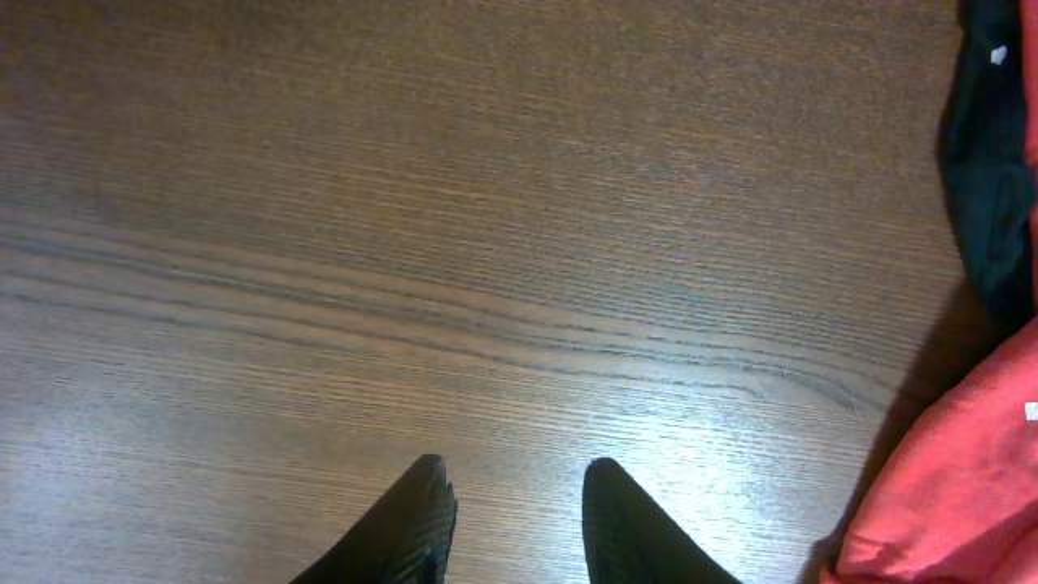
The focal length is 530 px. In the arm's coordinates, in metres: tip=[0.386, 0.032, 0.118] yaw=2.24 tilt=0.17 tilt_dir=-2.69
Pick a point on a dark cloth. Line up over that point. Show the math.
Dark cloth: at (991, 163)
Going straight down, the gripper lands at: (504, 297)
Offset right in the image ≈ 0.177 m
Offset up in the image ≈ 0.055 m
Image right, in the arm's axes = (cos(yaw), sin(yaw)) = (cos(2.24), sin(2.24)) = (-0.620, 0.784)
Image up, in the arm's axes = (-sin(yaw), cos(yaw)) = (-0.784, -0.620)
Move = offset right · image right + offset up · image up = 0.177 · (-0.620, 0.784) + 0.055 · (-0.784, -0.620) = (-0.153, 0.105) m
Goal = tip + move = (0.386, 0.032) + (-0.153, 0.105) = (0.233, 0.137) m
Distance to move = √((-0.153)² + 0.105²) = 0.186 m
Lined up to begin with (within 0.02 m)? 0.186 ≥ 0.02, so no
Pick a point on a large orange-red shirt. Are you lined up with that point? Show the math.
Large orange-red shirt: at (957, 485)
Going straight down, the gripper lands at: (504, 297)
Offset right in the image ≈ 0.191 m
Offset up in the image ≈ -0.077 m
Image right, in the arm's axes = (cos(yaw), sin(yaw)) = (cos(2.24), sin(2.24)) = (-0.620, 0.784)
Image up, in the arm's axes = (-sin(yaw), cos(yaw)) = (-0.784, -0.620)
Move = offset right · image right + offset up · image up = 0.191 · (-0.620, 0.784) + (-0.077) · (-0.784, -0.620) = (-0.058, 0.197) m
Goal = tip + move = (0.386, 0.032) + (-0.058, 0.197) = (0.328, 0.229) m
Distance to move = √((-0.058)² + 0.197²) = 0.205 m
Lined up (within 0.02 m)? 0.205 ≥ 0.02, so no
